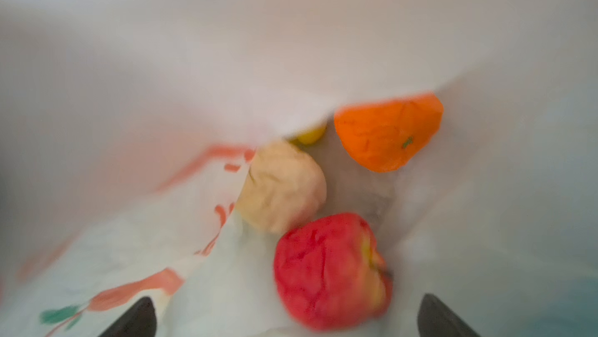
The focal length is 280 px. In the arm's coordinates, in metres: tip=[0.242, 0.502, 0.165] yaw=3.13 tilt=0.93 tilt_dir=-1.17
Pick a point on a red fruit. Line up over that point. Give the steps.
Red fruit: at (331, 273)
Where the gripper would land: (356, 288)
Error right in the picture ~ -0.013 m
Error up in the picture ~ 0.008 m
Picture right, in the arm's axes = (cos(yaw), sin(yaw)) = (cos(3.13), sin(3.13)) = (-1.000, 0.012)
Picture up, in the arm's axes = (-sin(yaw), cos(yaw)) = (-0.012, -1.000)
Move = error right * picture right + error up * picture up = -0.013 * (-1.000, 0.012) + 0.008 * (-0.012, -1.000) = (0.013, -0.008) m
New position = tip + move = (0.242, 0.502) + (0.013, -0.008) = (0.255, 0.494) m
Length of the move = sqrt(0.013**2 + (-0.008)**2) = 0.015 m
Lined up before the move (within 0.02 m)? 0.015 < 0.02, so yes
